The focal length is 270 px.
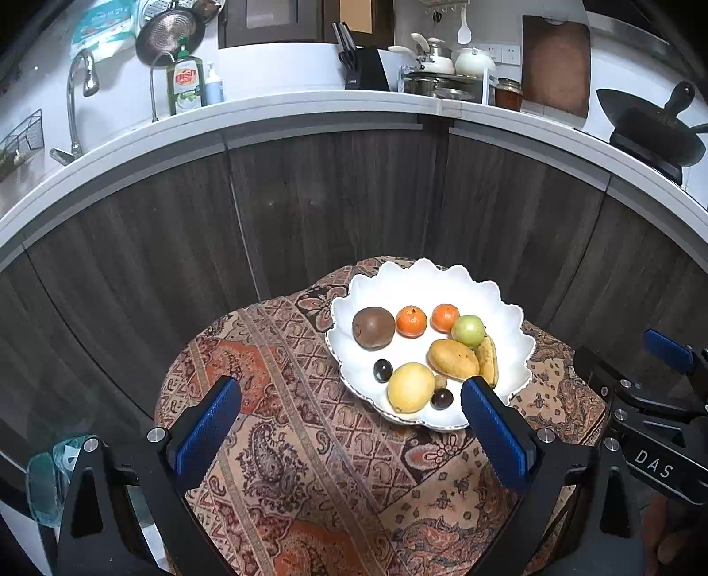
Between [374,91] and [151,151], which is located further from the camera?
[374,91]

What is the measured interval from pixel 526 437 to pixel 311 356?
342mm

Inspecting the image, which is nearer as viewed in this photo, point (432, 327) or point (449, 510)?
point (449, 510)

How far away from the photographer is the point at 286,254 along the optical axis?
505 mm

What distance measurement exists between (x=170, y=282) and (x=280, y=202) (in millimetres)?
239

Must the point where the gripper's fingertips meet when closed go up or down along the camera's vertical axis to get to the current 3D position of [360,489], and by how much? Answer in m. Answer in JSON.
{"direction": "down", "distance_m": 0.169}

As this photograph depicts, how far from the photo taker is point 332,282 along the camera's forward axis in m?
0.51

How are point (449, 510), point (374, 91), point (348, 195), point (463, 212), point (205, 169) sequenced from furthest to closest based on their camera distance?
point (463, 212) > point (348, 195) > point (374, 91) > point (205, 169) > point (449, 510)

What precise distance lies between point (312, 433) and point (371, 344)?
13.8 centimetres

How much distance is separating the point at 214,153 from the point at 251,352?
1.003 feet

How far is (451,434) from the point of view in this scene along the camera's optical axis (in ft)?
0.95

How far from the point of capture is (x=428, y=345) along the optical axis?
0.39m

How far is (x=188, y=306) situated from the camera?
1.451ft

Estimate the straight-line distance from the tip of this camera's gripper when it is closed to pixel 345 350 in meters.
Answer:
0.22

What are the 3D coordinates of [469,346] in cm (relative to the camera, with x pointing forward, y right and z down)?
(35.3, 16.7, 6.4)

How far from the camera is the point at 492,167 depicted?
1.413 ft

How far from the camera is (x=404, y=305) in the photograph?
1.433 ft

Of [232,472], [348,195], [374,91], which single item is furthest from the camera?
[348,195]

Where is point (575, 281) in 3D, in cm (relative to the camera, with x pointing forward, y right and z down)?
(36.9, 40.5, -3.5)

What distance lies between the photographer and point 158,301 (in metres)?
0.40

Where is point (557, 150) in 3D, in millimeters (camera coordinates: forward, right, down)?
(299, 340, -247)

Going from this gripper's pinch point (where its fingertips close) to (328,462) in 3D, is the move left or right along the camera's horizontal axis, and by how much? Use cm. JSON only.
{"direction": "left", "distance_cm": 2.4}

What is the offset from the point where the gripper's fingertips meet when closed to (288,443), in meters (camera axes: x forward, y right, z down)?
(0.153, -0.073, 0.133)

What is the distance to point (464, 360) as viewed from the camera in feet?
1.07

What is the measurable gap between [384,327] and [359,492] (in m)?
0.21

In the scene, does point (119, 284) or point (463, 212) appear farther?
point (463, 212)

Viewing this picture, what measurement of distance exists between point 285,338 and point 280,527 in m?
0.27
